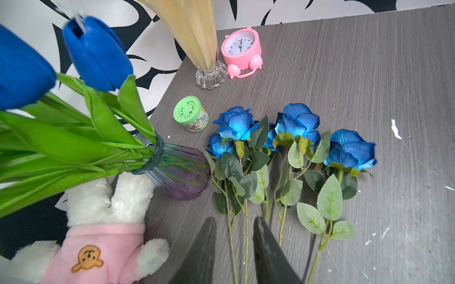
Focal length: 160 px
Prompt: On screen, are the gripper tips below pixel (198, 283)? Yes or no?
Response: no

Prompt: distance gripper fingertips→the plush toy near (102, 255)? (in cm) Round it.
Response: 28

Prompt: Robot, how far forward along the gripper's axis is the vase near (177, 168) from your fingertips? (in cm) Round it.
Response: 13

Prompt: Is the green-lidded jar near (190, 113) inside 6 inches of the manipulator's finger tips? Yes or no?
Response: no

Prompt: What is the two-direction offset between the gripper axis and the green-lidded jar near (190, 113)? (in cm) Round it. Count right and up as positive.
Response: -9, -3

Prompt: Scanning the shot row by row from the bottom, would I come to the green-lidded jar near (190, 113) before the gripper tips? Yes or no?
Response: no

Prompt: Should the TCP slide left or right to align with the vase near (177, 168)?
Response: left

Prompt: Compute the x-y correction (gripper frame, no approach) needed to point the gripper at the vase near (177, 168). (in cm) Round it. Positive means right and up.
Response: -8, -6

